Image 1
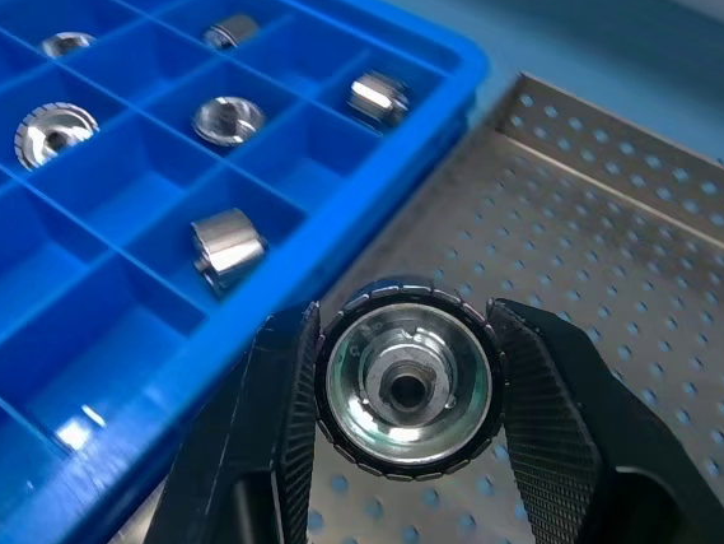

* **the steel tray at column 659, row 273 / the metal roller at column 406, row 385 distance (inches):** 9
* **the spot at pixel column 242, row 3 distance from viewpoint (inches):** 11
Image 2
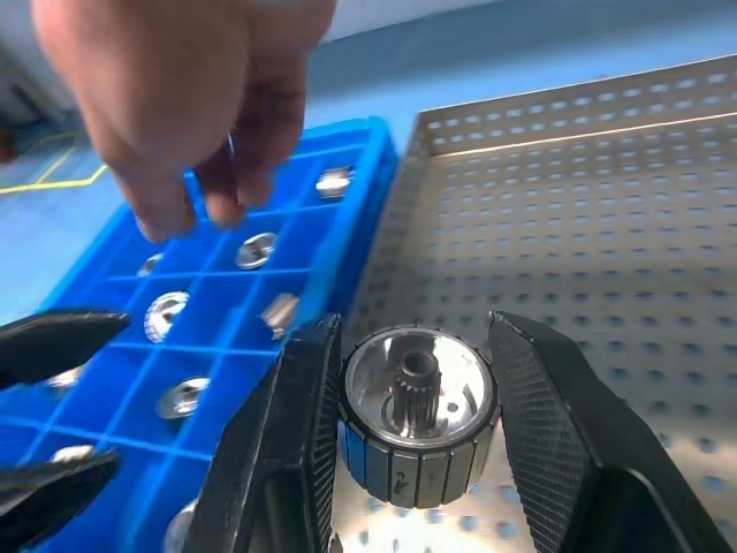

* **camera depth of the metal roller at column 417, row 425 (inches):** 3
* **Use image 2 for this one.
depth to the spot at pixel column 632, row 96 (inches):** 12
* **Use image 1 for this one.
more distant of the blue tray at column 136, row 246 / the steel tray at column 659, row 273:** steel tray
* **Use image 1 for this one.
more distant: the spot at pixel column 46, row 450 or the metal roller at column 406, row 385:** spot at pixel column 46, row 450
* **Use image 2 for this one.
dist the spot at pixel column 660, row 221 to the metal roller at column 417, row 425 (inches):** 10
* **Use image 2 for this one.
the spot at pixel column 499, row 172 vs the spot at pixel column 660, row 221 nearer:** spot at pixel column 660, row 221
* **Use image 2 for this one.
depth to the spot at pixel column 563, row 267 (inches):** 11
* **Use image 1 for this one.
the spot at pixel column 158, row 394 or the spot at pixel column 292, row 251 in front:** spot at pixel column 158, row 394
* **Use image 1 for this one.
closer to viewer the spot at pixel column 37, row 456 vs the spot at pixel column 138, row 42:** spot at pixel column 37, row 456
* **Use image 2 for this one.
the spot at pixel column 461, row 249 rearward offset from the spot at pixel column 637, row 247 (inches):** 2
